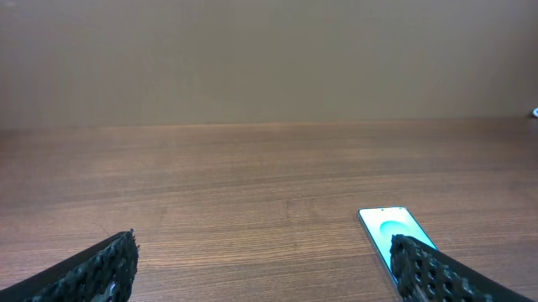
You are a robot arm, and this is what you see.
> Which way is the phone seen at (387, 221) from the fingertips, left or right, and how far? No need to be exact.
Right by 15 cm.
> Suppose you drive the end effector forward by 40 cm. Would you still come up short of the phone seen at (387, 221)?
No.
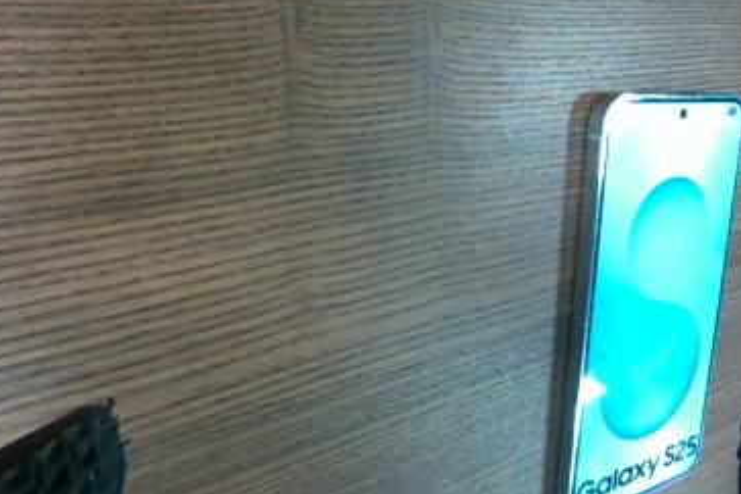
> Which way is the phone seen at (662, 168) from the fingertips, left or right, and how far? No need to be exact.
Right by 7 cm.
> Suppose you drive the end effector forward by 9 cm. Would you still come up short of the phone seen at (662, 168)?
Yes.
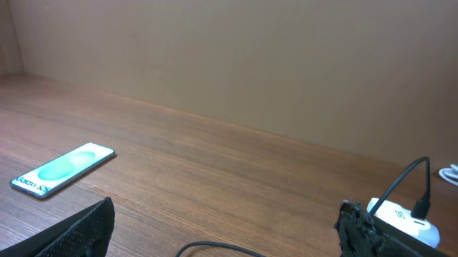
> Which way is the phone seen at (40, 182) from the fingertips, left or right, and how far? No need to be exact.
Left by 28 cm.
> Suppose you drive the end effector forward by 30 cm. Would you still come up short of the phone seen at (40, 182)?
No.
